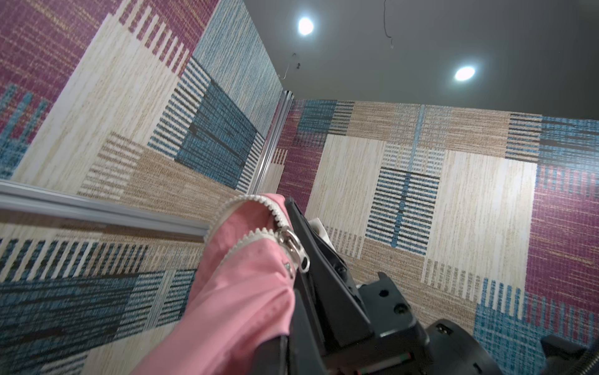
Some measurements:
Input: How far from the camera would you say the zipper slider at x=289, y=240 is? [mm] Leave out the unit.
Output: 113
Input: How far from the camera would you say the surface at x=407, y=201 is? [mm] Leave out the unit.
Output: 616
Input: How far from the camera would you say the surface at x=470, y=193 is? [mm] Leave out the unit.
Output: 568
Input: How far from the camera would you say the surface at x=303, y=329 is? [mm] Leave out the unit.
Output: 69
Input: How far from the camera would you say the surface at x=250, y=172 is? [mm] Leave out the unit.
Output: 771
Input: How far from the camera would you say the surface at x=455, y=211 is? [mm] Leave out the unit.
Output: 570
Input: How far do you reckon the surface at x=470, y=193 is from the surface at x=407, y=201? [mm] Leave out the unit.
Output: 154
